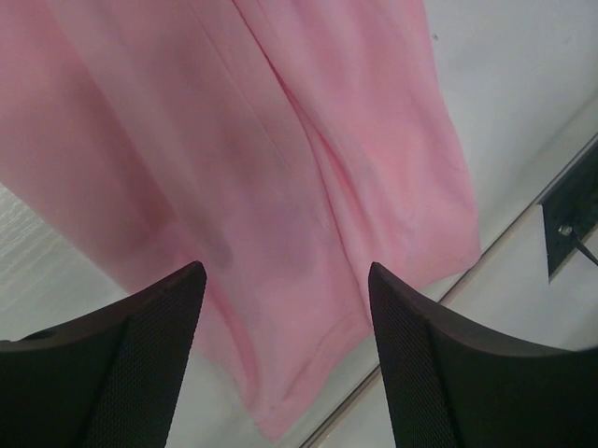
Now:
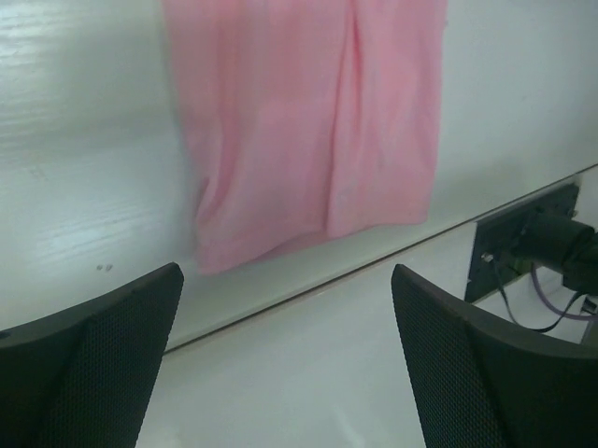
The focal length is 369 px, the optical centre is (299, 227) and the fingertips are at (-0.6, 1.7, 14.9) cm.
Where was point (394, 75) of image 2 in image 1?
[390, 145]
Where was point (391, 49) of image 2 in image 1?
[375, 124]
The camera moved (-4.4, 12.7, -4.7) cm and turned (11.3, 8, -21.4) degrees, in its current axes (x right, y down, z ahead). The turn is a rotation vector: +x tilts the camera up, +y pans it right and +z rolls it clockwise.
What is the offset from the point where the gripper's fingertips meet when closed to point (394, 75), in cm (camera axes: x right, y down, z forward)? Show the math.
In image 1: (390, 145)
Lens distortion: small
With the camera's turn undone = (390, 145) rotated by (-11.3, -8, 21.4) degrees = (346, 246)
Shift in y = 246 - 75 = 171 px
Pixels from centre = 246 - 227 = 19 px
Depth = (focal length × move down - pixels from centre × move ahead) / shift = (369 × 12.7 - 19 × (-4.7)) / 171 = (4686.3 - (-89.3)) / 171 = 4775.6 / 171 = 27.9 cm
Right of the camera ≈ 7.3 cm
Down from the camera ≈ -11.7 cm
From the fingertips = (right, down, depth) - fingertips = (7.3, -11.7, 27.9) - (-0.6, 1.7, 14.9) = (7.9, -13.4, 13.0) cm
If I closed now, would that point be between the fingertips? no
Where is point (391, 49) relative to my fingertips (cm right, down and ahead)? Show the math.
In image 1: (375, 124)
Lens distortion: small
With the camera's turn undone = (375, 124) rotated by (-11.3, -8, 21.4) degrees = (340, 223)
Shift in y = 223 - 49 = 174 px
Pixels from centre = 223 - 227 = -4 px
Depth = (focal length × move down - pixels from centre × move ahead) / shift = (369 × 12.7 - (-4) × (-4.7)) / 174 = (4686.3 - 18.8) / 174 = 4667.5 / 174 = 26.8 cm
Right of the camera ≈ 6.8 cm
Down from the camera ≈ -13.1 cm
From the fingertips = (right, down, depth) - fingertips = (6.8, -13.1, 26.8) - (-0.6, 1.7, 14.9) = (7.4, -14.8, 11.9) cm
If I closed now, would that point be between the fingertips? no
